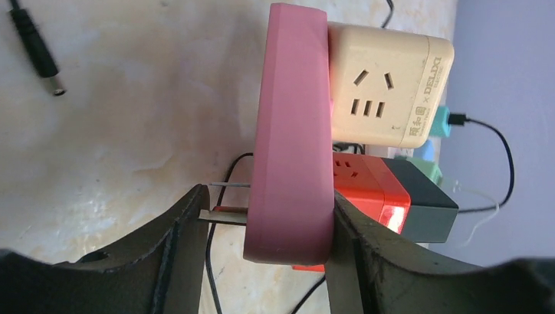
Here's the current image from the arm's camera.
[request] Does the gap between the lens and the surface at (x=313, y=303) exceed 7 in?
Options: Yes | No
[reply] Yes
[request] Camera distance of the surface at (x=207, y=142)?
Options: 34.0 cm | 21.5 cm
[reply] 21.5 cm
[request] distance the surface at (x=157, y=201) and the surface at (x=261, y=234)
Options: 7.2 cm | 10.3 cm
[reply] 10.3 cm
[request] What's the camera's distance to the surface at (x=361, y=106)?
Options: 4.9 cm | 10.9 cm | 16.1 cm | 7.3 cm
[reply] 16.1 cm
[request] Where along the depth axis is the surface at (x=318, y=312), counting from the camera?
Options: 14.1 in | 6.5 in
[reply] 14.1 in
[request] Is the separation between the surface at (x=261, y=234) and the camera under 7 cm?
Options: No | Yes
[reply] No
